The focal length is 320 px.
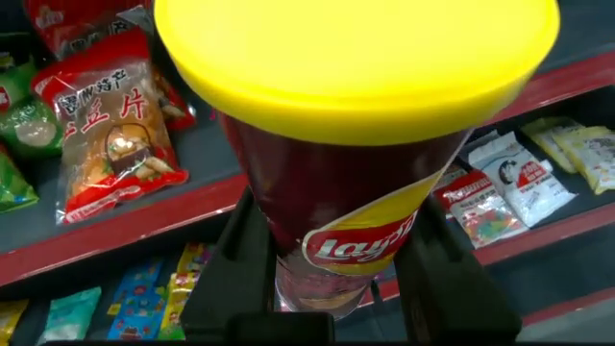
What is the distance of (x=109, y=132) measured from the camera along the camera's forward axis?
42.4cm

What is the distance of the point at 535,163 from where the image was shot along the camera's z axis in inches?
29.25

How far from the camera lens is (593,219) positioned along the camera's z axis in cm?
69.3

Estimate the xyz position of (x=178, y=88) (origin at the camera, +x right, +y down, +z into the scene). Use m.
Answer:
(-0.250, -0.178, 0.605)

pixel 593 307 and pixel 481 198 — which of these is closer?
pixel 481 198

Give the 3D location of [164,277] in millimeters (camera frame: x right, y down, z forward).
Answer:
(-382, 259, 839)

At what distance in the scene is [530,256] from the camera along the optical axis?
3.409ft

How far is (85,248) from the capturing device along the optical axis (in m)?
0.420

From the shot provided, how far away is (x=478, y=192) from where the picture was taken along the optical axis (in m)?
0.731

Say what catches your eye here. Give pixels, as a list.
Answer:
- maroon chip can [335, 192]

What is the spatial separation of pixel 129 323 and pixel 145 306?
50mm

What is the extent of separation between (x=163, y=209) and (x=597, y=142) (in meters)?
0.990

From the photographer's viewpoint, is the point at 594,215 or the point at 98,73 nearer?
the point at 98,73

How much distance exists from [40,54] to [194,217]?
0.419 meters

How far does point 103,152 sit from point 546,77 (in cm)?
57.8

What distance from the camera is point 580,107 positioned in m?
0.857

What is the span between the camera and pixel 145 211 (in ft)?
1.332

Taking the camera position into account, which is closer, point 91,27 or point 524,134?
point 91,27
